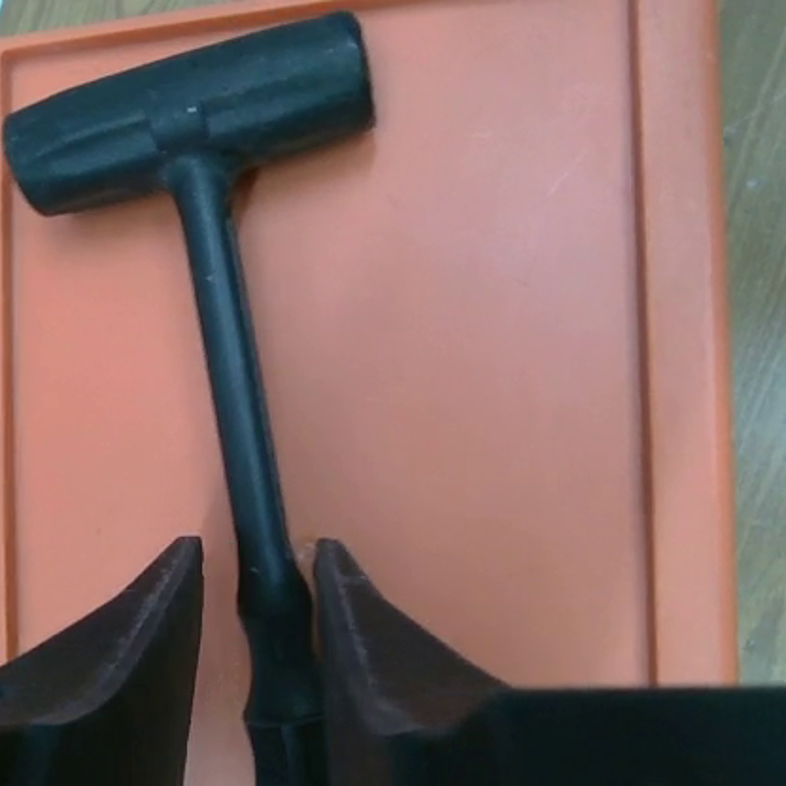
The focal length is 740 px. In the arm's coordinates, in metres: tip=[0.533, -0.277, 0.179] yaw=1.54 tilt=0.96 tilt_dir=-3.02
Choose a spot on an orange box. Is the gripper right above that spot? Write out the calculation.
Orange box: at (488, 278)
Spot straight below the gripper: (258, 555)
Error right in the image ≈ 0.046 m
Error up in the image ≈ 0.054 m
Image right, in the arm's axes = (cos(yaw), sin(yaw)) = (cos(1.54), sin(1.54)) = (0.031, 1.000)
Image up, in the arm's axes = (-sin(yaw), cos(yaw)) = (-1.000, 0.031)
Move = error right · image right + error up · image up = 0.046 · (0.031, 1.000) + 0.054 · (-1.000, 0.031) = (-0.053, 0.048) m
Goal = tip + move = (0.533, -0.277) + (-0.053, 0.048) = (0.480, -0.229) m
Distance to move = √((-0.053)² + 0.048²) = 0.072 m
Lined up (within 0.02 m)? 0.072 ≥ 0.02, so no
